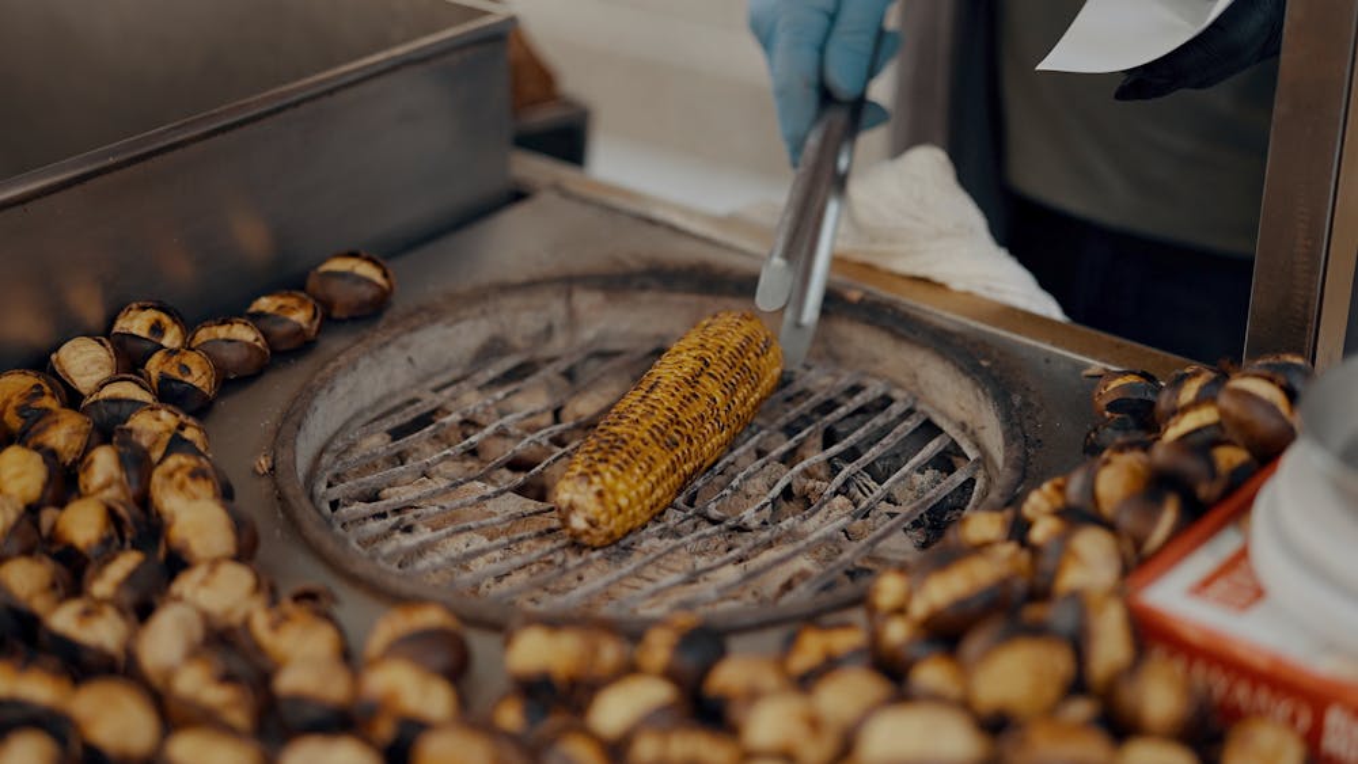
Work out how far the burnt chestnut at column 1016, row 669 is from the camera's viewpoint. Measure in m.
around 0.700 m

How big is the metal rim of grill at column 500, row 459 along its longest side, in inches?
around 13.3 in

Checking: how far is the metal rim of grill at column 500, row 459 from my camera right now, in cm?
around 95.6 cm

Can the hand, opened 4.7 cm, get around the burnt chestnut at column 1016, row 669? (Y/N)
Y

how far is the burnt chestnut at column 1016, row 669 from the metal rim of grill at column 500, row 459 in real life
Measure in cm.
around 33.3 cm

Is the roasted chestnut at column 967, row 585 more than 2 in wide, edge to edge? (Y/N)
N

